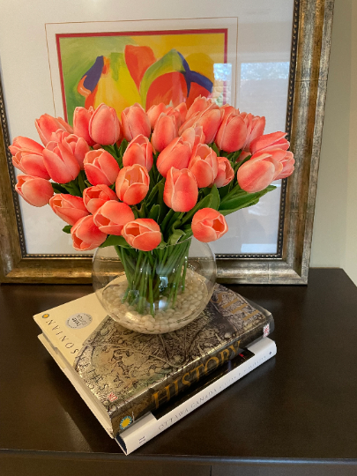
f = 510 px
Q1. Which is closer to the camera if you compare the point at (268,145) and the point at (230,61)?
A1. That's the point at (268,145).

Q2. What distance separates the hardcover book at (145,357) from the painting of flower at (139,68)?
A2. Just about 52.2 centimeters.

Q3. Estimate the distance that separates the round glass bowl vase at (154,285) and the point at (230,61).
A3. I get 44.2 centimeters.

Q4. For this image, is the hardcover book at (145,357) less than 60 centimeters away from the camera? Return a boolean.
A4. False

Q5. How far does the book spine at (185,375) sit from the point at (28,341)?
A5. Around 31.1 centimeters.

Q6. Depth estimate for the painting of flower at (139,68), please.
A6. I'd estimate 94.3 centimeters.

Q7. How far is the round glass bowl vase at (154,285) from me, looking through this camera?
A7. Maybe 76.6 centimeters.

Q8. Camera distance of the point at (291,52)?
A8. The depth is 91.0 centimeters.

